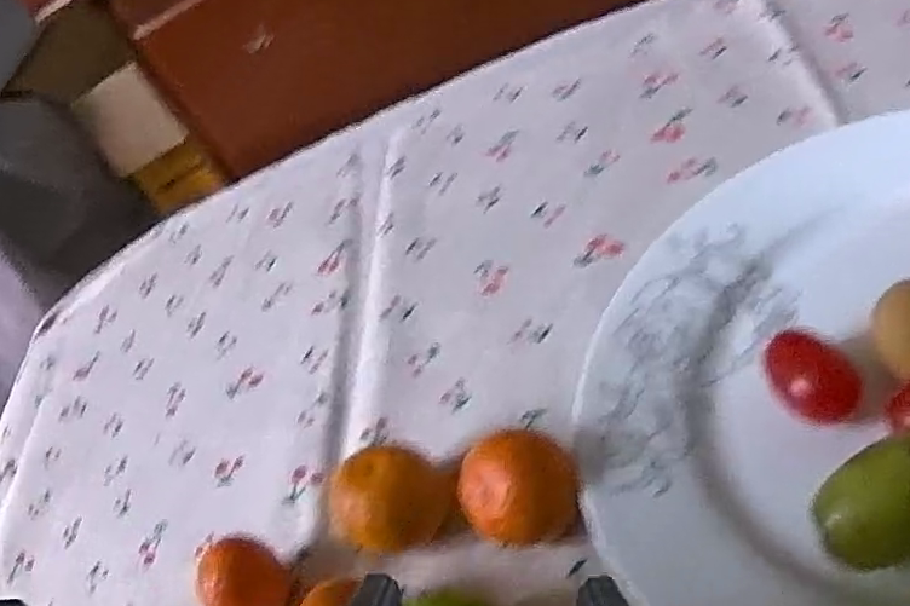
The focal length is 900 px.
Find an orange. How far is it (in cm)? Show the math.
Location: (514, 482)
Edges: (458, 487), (577, 487)
Apparent size = 577 - 458 = 119 px
Real size ≈ 3.3 cm
Depth = focal length * real size / apparent size = 900 * 3.3 / 119 = 25.0 cm
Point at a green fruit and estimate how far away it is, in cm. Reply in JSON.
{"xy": [885, 509], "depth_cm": 17.7}
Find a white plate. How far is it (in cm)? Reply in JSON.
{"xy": [703, 477], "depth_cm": 22.8}
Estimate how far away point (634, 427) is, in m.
0.242
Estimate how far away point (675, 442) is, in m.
0.237
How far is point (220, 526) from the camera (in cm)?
31.4
